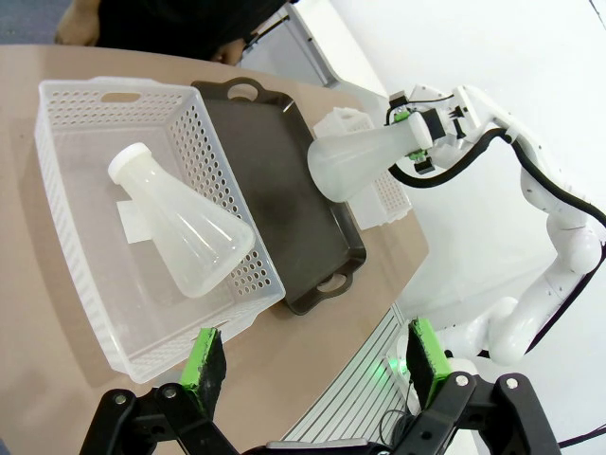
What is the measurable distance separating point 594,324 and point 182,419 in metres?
1.820

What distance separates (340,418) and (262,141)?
1.987 ft

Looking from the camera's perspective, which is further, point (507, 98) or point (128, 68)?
point (507, 98)

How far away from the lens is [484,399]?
0.308ft

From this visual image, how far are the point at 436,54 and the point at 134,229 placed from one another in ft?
5.460

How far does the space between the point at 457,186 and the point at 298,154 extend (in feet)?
3.712

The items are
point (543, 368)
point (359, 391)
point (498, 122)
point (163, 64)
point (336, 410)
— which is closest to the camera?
point (163, 64)

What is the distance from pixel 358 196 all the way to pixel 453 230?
1032 millimetres

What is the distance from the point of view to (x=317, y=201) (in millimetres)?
681

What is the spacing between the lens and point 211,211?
1.163 feet

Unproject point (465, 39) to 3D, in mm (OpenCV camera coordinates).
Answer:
(768, -1007, 1352)

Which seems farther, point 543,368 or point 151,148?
point 543,368

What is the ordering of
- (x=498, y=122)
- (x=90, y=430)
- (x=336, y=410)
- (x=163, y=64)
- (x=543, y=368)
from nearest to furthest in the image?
(x=90, y=430) < (x=163, y=64) < (x=498, y=122) < (x=336, y=410) < (x=543, y=368)

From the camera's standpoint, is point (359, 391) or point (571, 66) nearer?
point (359, 391)

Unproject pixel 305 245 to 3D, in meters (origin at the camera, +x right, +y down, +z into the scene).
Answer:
(-0.007, 0.003, 0.600)

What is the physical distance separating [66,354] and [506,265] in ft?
5.511

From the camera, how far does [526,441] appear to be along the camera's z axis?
0.219ft

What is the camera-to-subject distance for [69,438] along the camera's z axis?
0.708ft

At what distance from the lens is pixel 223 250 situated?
1.122 feet

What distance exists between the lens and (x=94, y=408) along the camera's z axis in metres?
0.249

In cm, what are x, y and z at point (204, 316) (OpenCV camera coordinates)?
(-12.7, 8.6, 39.1)

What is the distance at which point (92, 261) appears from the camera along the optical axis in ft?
0.992

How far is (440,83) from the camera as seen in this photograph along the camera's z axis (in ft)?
4.841
